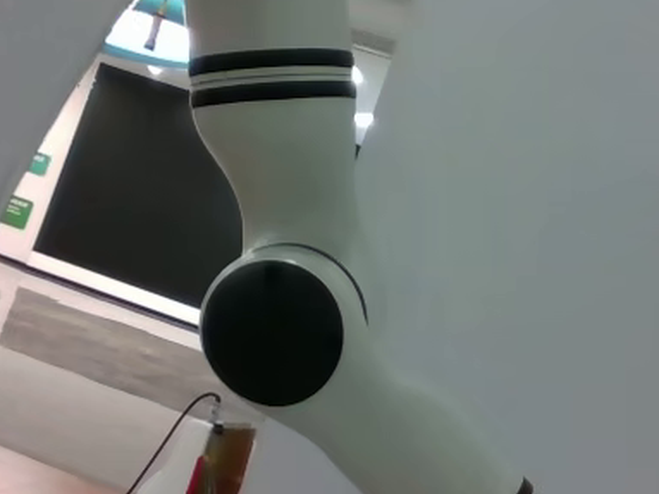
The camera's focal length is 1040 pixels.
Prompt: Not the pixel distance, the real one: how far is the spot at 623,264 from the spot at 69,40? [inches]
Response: 19.0

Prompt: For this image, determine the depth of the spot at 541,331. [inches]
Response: 27.0

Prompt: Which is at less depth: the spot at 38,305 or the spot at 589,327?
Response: spot at 589,327

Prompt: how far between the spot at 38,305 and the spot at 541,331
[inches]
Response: 119.5

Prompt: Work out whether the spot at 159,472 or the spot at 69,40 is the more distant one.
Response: spot at 159,472

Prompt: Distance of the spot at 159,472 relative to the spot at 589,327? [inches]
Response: 40.5

